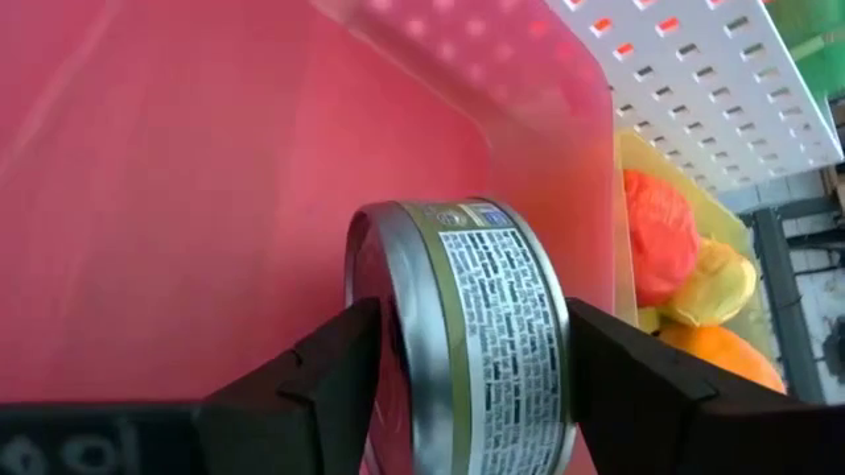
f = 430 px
<question>How far is the can at (446, 257) displaced sideways from the gripper fingers?</question>
<answer>6 millimeters to the left</answer>
<question>Going by the picture from the wrist, should the gripper shift up or shift down to point at the can at (446, 257)?</question>
<answer>up</answer>
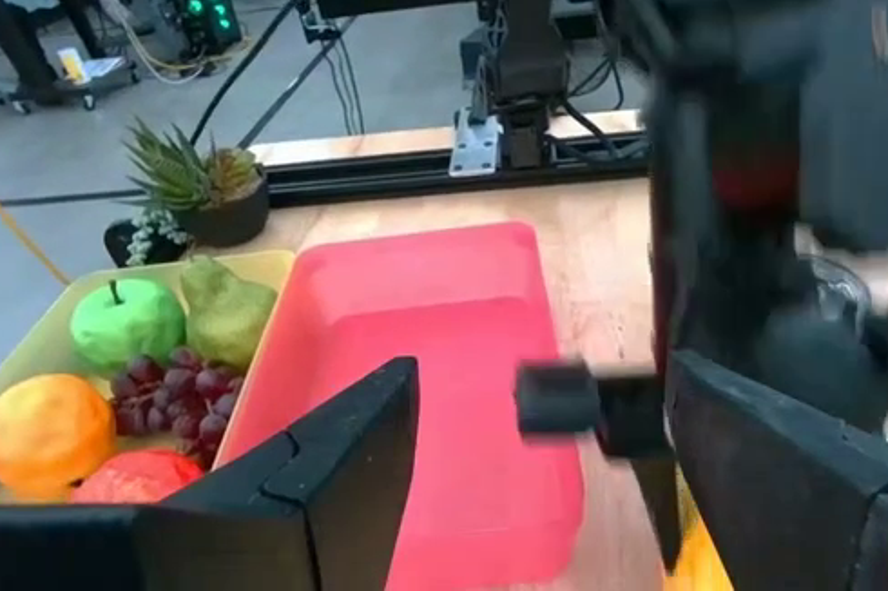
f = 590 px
<question>How far is the pink bin at (434, 298) displaced sideways from the gripper fingers?</question>
<answer>52 millimeters to the left</answer>
<question>Going by the picture from the wrist, should the gripper shift up or shift down to point at the fruit at (42, 430)?</question>
<answer>down</answer>
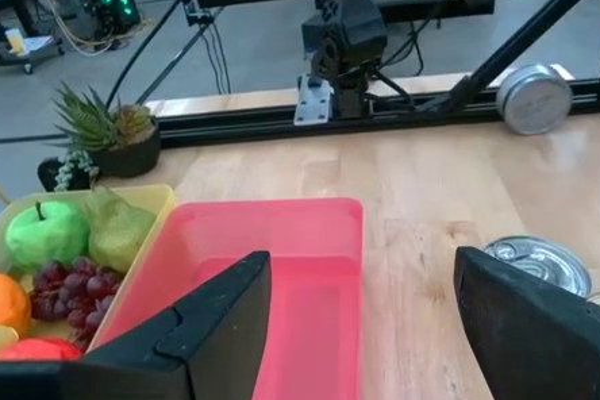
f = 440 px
<question>How far is the pink bin at (308, 230) displaced sideways from the gripper fingers?</question>
<answer>22 millimeters to the left</answer>
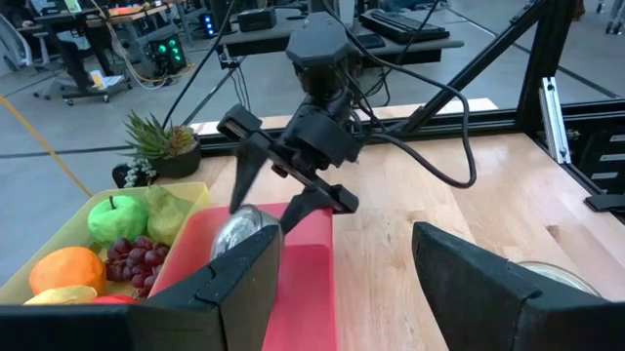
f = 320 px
<question>How far is the green apple at (118, 215) displaced sideways from the gripper fingers?</question>
<answer>274 millimeters to the left</answer>
